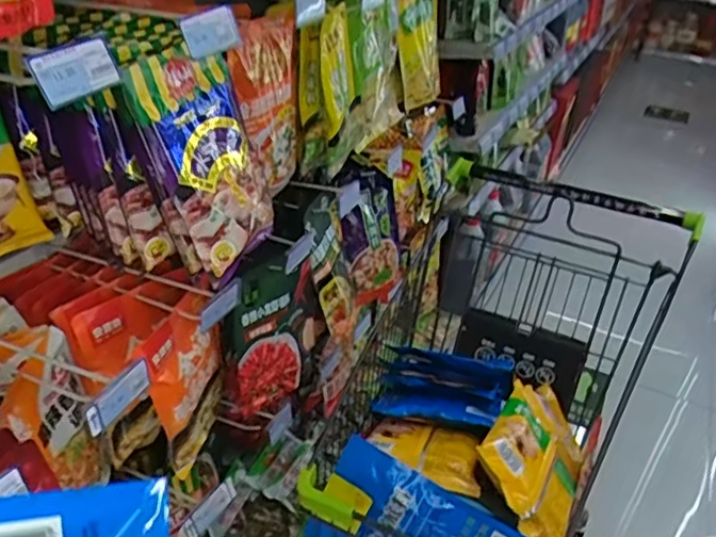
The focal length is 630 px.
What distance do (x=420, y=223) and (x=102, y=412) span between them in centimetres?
112.6

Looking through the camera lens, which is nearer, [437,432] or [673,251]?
[437,432]

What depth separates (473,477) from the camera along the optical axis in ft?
2.668

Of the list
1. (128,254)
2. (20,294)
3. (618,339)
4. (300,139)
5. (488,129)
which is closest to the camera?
(128,254)

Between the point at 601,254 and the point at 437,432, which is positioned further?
the point at 601,254

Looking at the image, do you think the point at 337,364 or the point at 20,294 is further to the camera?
the point at 337,364

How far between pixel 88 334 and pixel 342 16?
613mm

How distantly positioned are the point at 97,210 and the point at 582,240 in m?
0.815

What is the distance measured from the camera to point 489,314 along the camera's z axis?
122.5 centimetres

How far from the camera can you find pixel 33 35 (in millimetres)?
720

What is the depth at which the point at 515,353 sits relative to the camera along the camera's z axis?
120.6cm

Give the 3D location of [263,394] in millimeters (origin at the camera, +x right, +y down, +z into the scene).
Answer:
(-165, 220, 1100)

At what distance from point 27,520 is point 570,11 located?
8.215ft

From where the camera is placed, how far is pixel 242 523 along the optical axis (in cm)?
133.7

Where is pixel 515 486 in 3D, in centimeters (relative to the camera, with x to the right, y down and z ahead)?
(18.8, 26.1, 75.5)

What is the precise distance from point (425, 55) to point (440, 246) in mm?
615

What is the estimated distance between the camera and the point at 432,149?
5.267ft

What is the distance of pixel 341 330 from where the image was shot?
1222mm

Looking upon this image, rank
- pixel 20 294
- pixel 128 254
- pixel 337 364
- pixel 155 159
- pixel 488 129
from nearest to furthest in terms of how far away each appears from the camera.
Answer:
pixel 155 159 < pixel 128 254 < pixel 20 294 < pixel 337 364 < pixel 488 129

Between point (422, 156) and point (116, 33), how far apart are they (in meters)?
0.954

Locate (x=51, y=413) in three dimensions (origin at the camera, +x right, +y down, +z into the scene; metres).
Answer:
(-0.399, 0.190, 0.821)

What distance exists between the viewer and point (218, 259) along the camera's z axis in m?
0.747

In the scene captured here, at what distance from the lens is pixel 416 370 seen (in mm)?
1032
